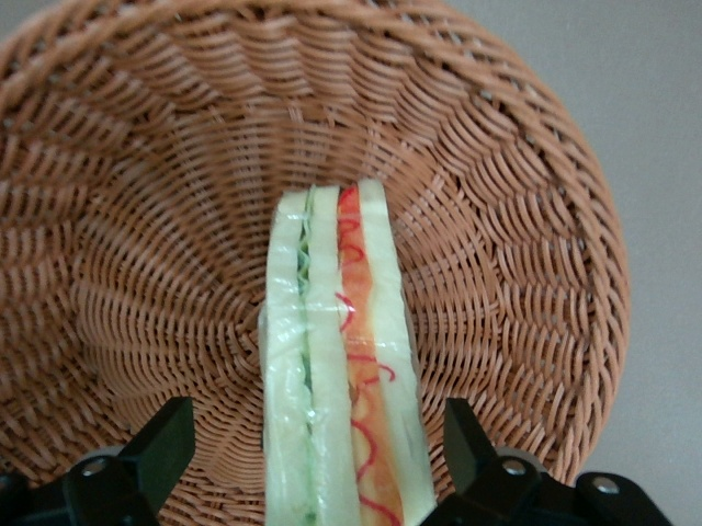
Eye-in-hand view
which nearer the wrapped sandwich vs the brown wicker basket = The wrapped sandwich
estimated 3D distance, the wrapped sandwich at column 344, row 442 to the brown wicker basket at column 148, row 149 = 15.4 cm
